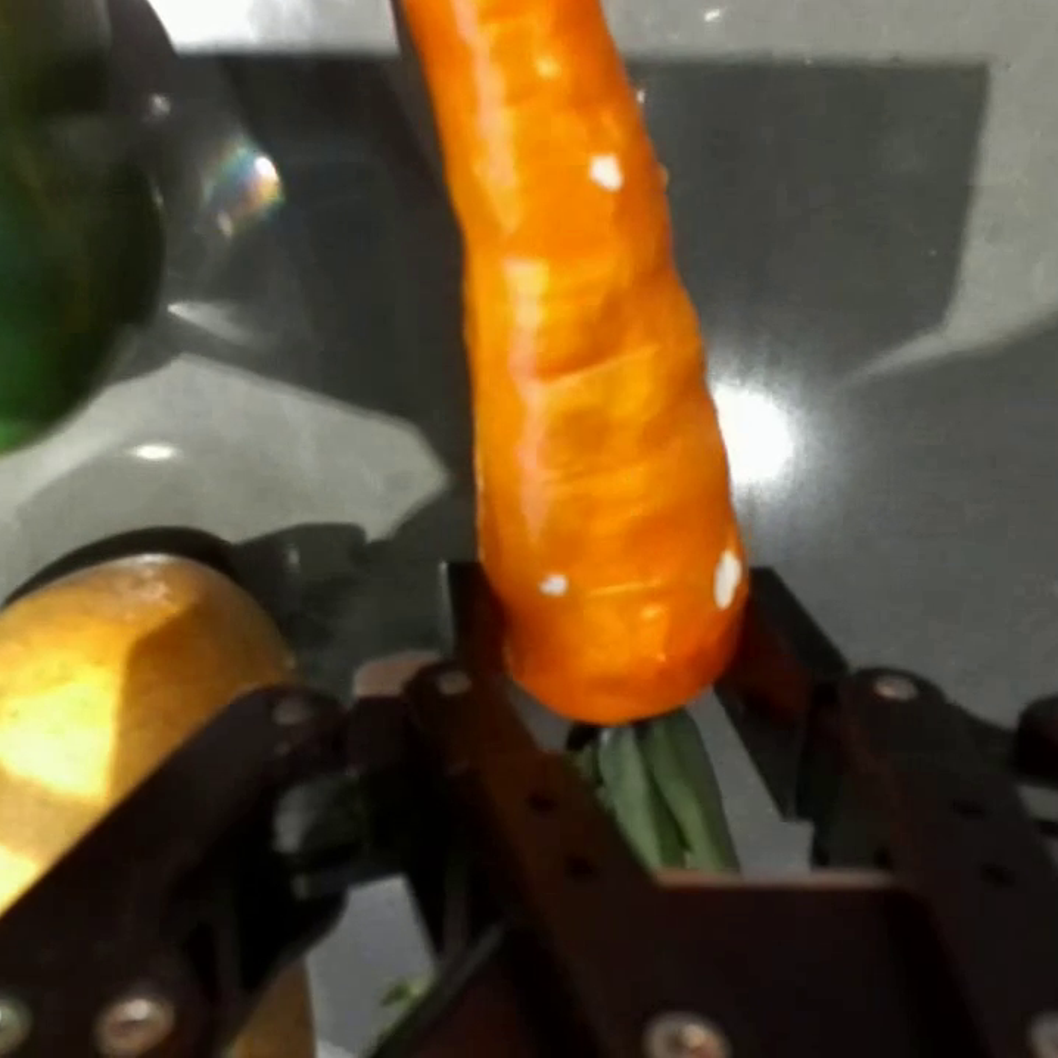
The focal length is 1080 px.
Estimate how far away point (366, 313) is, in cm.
19.1
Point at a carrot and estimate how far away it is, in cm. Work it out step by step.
Location: (603, 397)
Edge pixels: (470, 367), (698, 329)
Apparent span = sqrt((698 - 470)^2 + (367 - 329)^2) = 231 px
Actual span ≈ 3.1 cm
Depth = focal length * actual span / apparent span = 1080 * 3.1 / 231 = 14.5 cm
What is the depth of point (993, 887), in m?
0.087
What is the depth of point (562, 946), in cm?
7.8
